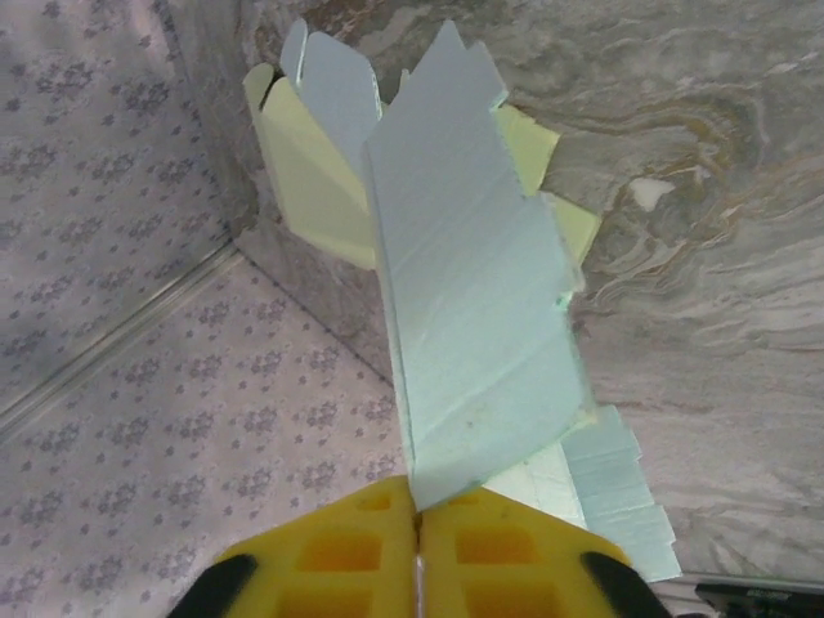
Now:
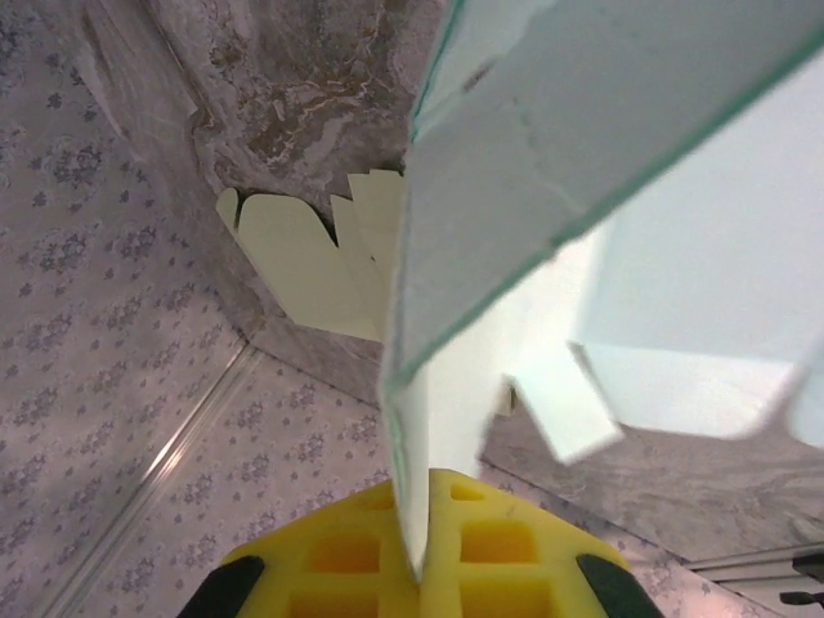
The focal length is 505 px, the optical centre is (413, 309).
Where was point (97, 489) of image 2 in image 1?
[38, 342]
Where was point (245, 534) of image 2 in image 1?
[179, 428]
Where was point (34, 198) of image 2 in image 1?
[46, 6]
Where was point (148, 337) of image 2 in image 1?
[131, 202]
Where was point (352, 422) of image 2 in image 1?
[314, 349]
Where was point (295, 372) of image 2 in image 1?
[271, 284]
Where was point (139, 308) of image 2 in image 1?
[130, 168]
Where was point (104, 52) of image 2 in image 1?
out of view
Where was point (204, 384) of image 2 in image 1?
[175, 269]
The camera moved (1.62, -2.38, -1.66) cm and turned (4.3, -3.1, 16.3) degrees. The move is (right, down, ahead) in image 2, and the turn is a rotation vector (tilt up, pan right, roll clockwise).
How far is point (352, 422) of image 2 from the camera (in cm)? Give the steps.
In image 1: (314, 349)
Lens distortion: small
Corrected for the turn = (314, 349) rotated by (-4.3, 3.1, -16.3) degrees = (361, 409)
Parallax in y = 409 - 422 = -13 px
Pixels from centre = 409 - 309 = 100 px
Depth = (focal length * move down - pixels from centre * move ahead) / parallax = (505 * (-2.38) - 100 * (-1.66)) / (-13) = (-1201.9 - (-166)) / (-13) = -1035.9 / (-13) = 79.7 cm
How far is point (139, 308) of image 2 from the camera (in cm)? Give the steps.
In image 1: (130, 168)
Lens distortion: small
Corrected for the turn = (130, 168) rotated by (-4.3, 3.1, -16.3) degrees = (146, 288)
Parallax in y = 288 - 308 = -20 px
Pixels from centre = 288 - 309 = -21 px
Depth = (focal length * move down - pixels from centre * move ahead) / parallax = (505 * (-2.38) - (-21) * (-1.66)) / (-20) = (-1201.9 - 34.86) / (-20) = -1236.76 / (-20) = 61.8 cm
